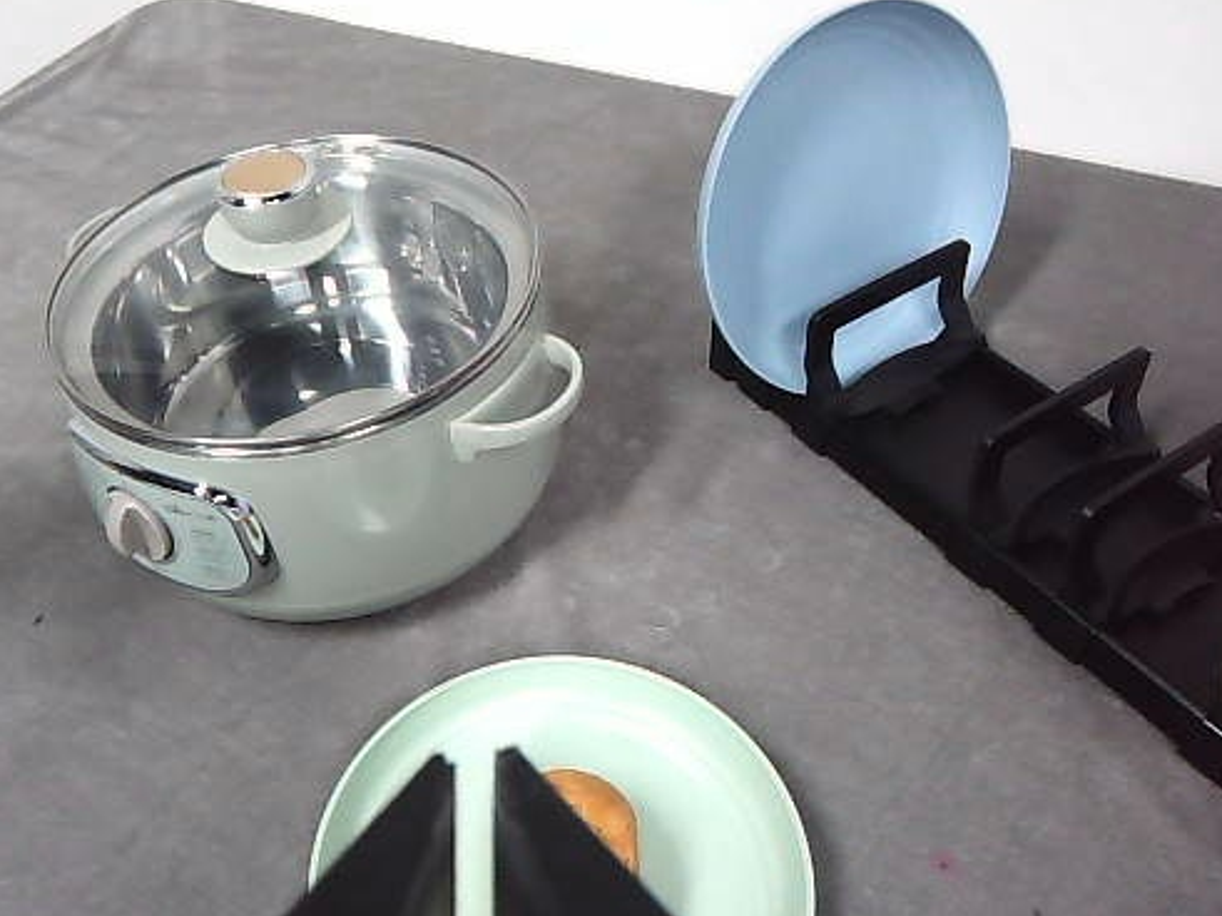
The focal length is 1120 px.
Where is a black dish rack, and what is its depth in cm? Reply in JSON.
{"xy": [1056, 504], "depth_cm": 54.7}
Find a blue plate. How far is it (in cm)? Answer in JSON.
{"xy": [862, 150], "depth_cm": 59.8}
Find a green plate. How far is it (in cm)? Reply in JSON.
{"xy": [725, 852], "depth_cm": 46.3}
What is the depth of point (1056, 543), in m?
0.538
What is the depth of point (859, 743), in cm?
49.9
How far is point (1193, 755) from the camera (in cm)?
47.4
